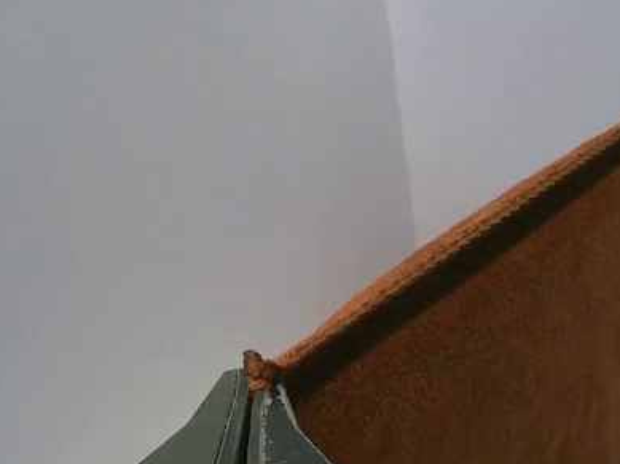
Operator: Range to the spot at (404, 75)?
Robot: Roughly 103.0 cm from the viewpoint.
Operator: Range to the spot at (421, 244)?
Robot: Roughly 114.2 cm from the viewpoint.
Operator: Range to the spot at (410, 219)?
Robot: Roughly 111.1 cm from the viewpoint.
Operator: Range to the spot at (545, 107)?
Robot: Roughly 87.9 cm from the viewpoint.
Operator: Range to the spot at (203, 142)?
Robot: Roughly 80.0 cm from the viewpoint.
